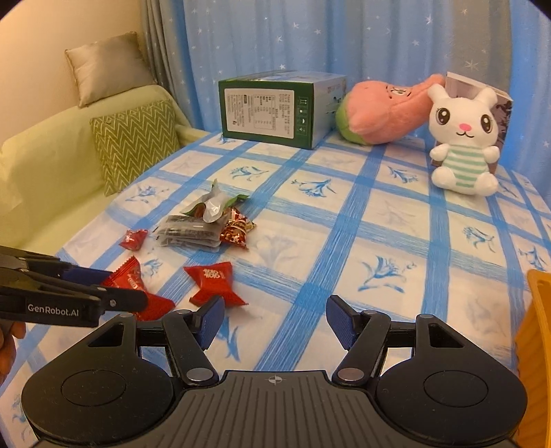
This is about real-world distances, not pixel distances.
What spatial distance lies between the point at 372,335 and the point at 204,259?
21.7 centimetres

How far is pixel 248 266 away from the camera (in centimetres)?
25.6

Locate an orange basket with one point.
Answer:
(537, 345)

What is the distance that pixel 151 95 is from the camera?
3.387ft

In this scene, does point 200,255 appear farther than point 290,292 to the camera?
Yes

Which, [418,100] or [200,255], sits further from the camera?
[418,100]

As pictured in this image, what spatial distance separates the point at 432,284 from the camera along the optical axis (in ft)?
0.731

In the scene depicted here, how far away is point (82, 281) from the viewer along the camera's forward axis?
182mm

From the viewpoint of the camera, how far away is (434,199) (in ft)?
1.073

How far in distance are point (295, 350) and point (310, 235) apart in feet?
0.438

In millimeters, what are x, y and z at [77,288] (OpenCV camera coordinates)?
(-122, 31, 125)

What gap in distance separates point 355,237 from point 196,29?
121.0 centimetres

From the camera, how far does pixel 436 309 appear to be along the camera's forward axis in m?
0.202

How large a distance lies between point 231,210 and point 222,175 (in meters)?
0.132

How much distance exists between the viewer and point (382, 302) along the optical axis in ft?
0.707

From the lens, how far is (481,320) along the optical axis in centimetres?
18.3

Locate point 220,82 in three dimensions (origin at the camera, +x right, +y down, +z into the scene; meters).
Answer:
(-0.105, -0.309, 0.440)

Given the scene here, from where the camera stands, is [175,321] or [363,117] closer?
[175,321]
